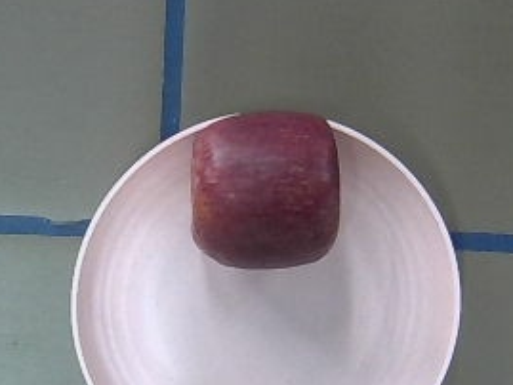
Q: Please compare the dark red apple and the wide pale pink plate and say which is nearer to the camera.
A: the dark red apple
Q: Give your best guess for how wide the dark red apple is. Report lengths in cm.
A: 6.4 centimeters
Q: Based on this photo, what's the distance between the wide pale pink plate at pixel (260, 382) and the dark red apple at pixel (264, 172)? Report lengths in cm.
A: 13.4 centimeters
